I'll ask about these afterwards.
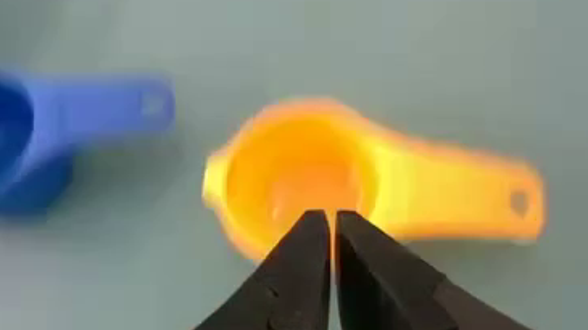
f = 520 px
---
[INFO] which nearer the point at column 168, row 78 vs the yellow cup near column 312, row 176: the yellow cup near column 312, row 176
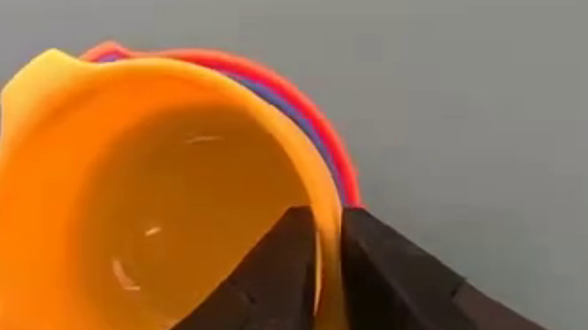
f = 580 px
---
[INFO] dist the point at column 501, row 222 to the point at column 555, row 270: 0.021 m
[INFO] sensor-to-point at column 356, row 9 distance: 0.187 m
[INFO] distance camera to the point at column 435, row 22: 0.186 m
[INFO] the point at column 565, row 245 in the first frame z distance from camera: 0.233 m
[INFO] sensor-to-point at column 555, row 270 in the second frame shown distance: 0.180 m
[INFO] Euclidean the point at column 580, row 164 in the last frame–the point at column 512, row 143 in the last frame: 0.021 m
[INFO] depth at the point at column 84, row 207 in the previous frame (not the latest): 0.277 m
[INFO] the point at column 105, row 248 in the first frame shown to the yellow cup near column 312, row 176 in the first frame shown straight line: 0.112 m
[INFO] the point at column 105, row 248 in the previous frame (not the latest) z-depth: 0.266 m
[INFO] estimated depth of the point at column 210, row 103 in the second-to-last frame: 0.289 m
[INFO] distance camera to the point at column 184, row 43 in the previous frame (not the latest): 0.307 m
